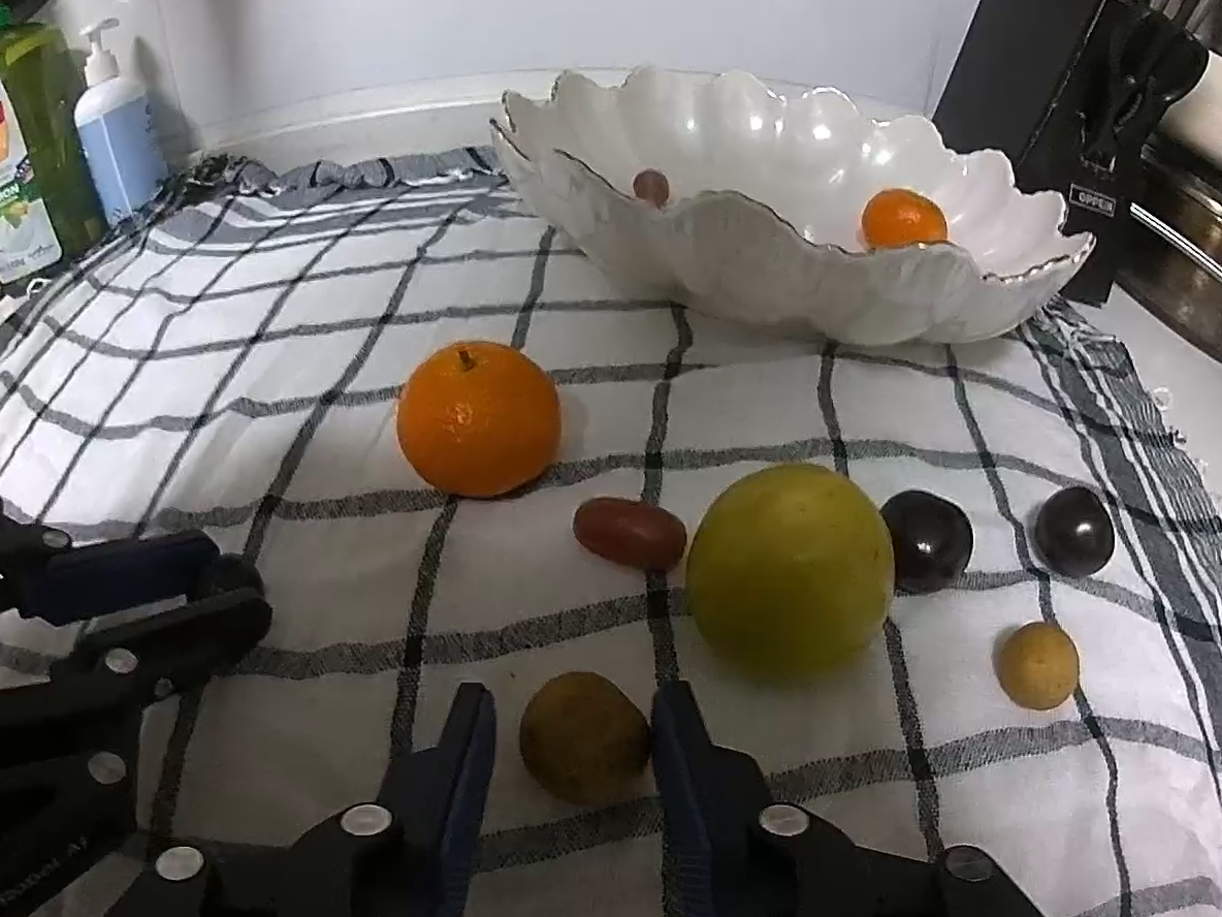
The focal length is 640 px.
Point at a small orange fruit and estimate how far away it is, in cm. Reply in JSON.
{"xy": [480, 425], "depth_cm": 16.1}
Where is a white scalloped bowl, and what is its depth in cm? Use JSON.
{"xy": [756, 239], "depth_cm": 16.7}
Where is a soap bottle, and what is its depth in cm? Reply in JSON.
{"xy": [113, 113], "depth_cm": 28.9}
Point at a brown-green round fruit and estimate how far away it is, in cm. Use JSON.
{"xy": [583, 737], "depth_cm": 11.5}
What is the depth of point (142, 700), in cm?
10.4
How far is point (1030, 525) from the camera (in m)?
0.170
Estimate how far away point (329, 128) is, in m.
0.376
